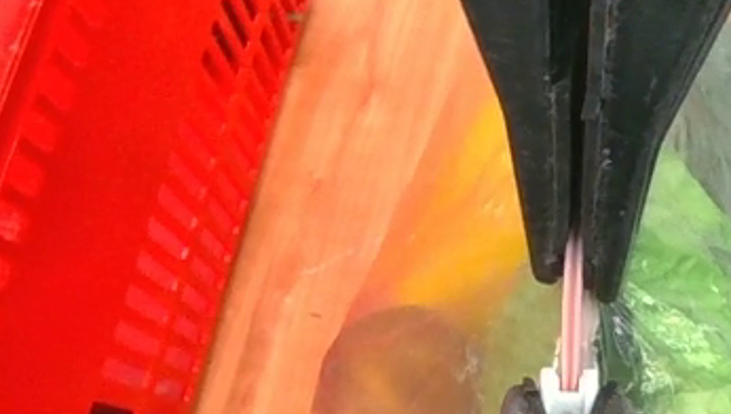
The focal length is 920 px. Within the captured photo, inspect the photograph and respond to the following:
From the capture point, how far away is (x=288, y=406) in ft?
1.544

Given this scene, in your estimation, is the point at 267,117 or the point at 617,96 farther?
the point at 267,117

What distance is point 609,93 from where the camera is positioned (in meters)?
0.119

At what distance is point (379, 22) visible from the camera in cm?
54.1

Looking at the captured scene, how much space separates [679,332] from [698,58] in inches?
2.39

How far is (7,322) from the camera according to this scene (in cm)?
31.7

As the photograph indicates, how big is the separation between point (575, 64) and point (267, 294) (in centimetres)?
38.4

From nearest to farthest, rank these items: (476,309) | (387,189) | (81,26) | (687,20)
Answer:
(687,20) → (476,309) → (81,26) → (387,189)

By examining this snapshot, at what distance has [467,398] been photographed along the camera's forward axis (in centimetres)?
19.4

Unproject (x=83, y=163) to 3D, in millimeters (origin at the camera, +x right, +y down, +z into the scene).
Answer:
(-93, -14, 347)

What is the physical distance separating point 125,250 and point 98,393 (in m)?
0.056

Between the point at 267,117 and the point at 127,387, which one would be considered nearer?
the point at 127,387

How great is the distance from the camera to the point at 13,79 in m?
0.285

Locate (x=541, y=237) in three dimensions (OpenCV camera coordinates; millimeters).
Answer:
(28, 5, 142)

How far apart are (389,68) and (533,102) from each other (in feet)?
1.336

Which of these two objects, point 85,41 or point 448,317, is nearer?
point 448,317

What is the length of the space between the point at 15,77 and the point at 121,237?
0.106 meters

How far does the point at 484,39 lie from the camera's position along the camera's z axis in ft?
0.397

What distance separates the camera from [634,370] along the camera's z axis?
0.497ft

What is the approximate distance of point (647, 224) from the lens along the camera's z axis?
15.6 centimetres

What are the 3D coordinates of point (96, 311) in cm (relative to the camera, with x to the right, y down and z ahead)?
(-9.7, 4.0, 37.0)

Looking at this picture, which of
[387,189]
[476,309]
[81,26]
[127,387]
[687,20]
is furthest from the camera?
[387,189]

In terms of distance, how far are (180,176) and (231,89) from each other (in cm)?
5.6
